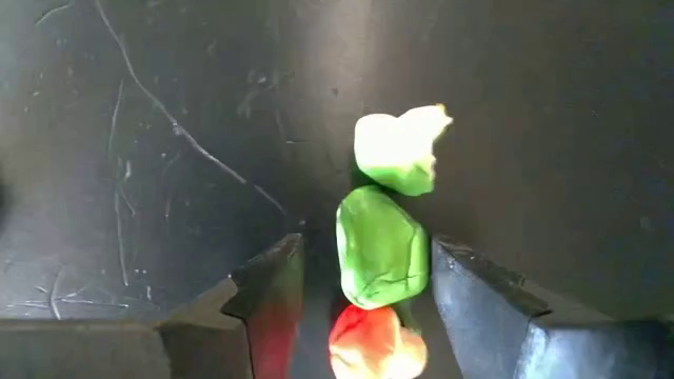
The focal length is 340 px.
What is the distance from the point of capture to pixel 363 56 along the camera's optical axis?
0.362ft

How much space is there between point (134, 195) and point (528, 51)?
0.451ft

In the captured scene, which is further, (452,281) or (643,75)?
(643,75)

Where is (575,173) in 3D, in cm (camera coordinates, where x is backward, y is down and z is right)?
(-11.6, -0.7, 8.1)

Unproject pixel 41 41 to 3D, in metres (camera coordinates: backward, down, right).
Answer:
(-0.104, -0.046, -0.092)

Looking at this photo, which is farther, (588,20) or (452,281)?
(588,20)

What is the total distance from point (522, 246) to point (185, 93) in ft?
0.398

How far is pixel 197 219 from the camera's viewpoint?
0.108 m

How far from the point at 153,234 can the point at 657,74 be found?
17.8 cm

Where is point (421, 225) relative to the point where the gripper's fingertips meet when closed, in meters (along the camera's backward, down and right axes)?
(-0.001, -0.008, 0.017)

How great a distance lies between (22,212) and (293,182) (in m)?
0.084

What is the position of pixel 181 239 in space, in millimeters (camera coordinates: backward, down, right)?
(-107, 15, -50)

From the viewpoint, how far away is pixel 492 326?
7.1 cm

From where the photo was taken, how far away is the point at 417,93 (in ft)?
0.366

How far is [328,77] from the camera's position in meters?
0.110

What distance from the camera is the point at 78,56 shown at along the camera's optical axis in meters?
0.105

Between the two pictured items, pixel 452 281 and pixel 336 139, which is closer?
pixel 452 281

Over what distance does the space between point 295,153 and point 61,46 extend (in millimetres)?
79

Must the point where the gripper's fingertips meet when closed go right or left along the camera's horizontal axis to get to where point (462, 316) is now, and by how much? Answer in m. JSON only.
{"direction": "right", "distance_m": 0.020}

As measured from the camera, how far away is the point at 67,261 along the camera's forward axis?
0.345 ft

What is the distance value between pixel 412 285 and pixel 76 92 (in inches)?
4.65

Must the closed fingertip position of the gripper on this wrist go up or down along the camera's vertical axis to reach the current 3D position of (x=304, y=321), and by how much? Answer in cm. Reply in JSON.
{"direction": "down", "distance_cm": 2.3}

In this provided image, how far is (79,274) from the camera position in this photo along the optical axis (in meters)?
0.105

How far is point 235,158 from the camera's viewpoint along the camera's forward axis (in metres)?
0.108

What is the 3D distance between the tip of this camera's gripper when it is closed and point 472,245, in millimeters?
34
